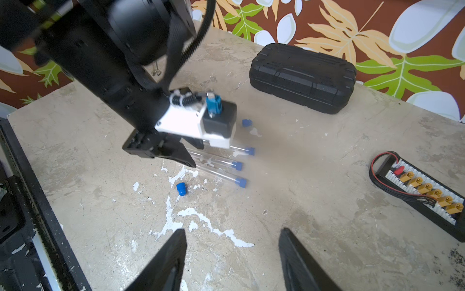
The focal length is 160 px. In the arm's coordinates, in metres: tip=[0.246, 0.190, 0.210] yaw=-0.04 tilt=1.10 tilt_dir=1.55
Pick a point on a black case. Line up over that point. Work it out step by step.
Black case: at (309, 78)
Going straight down, the gripper lands at: (235, 261)
Offset right in the image ≈ 0.174 m
Offset up in the image ≈ 0.330 m
Image right, in the arm's axes = (cos(yaw), sin(yaw)) = (cos(-0.04), sin(-0.04)) = (0.999, -0.040)
Image up, in the arm's axes = (-sin(yaw), cos(yaw)) = (0.040, 0.999)
Move = offset right × image right + offset up × image up = 0.174 × (0.999, -0.040) + 0.330 × (0.040, 0.999) = (0.187, 0.323) m
Goal = tip + move = (0.246, 0.190) + (0.187, 0.323) = (0.433, 0.513) m
Distance to move = √(0.187² + 0.323²) = 0.373 m
Lined up before moving (within 0.02 m)? 0.373 ≥ 0.02, so no
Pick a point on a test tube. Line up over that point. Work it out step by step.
Test tube: at (239, 181)
Going straight down, the gripper lands at: (235, 261)
Offset right in the image ≈ 0.008 m
Offset up in the image ≈ 0.121 m
Image right, in the arm's axes = (cos(yaw), sin(yaw)) = (cos(-0.04), sin(-0.04)) = (0.999, -0.040)
Image up, in the arm's axes = (-sin(yaw), cos(yaw)) = (0.040, 0.999)
Move = offset right × image right + offset up × image up = 0.008 × (0.999, -0.040) + 0.121 × (0.040, 0.999) = (0.013, 0.121) m
Goal = tip + move = (0.246, 0.190) + (0.013, 0.121) = (0.259, 0.311) m
Distance to move = √(0.013² + 0.121²) = 0.122 m
Lined up before moving (within 0.02 m)? 0.122 ≥ 0.02, so no
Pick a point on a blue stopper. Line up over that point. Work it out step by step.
Blue stopper: at (181, 186)
Going straight down, the gripper lands at: (235, 261)
Offset right in the image ≈ -0.102 m
Offset up in the image ≈ 0.109 m
Image right, in the arm's axes = (cos(yaw), sin(yaw)) = (cos(-0.04), sin(-0.04)) = (0.999, -0.040)
Image up, in the arm's axes = (-sin(yaw), cos(yaw)) = (0.040, 0.999)
Move = offset right × image right + offset up × image up = -0.102 × (0.999, -0.040) + 0.109 × (0.040, 0.999) = (-0.098, 0.113) m
Goal = tip + move = (0.246, 0.190) + (-0.098, 0.113) = (0.148, 0.303) m
Distance to move = √((-0.098)² + 0.113²) = 0.150 m
Lined up before moving (within 0.02 m)? 0.150 ≥ 0.02, so no
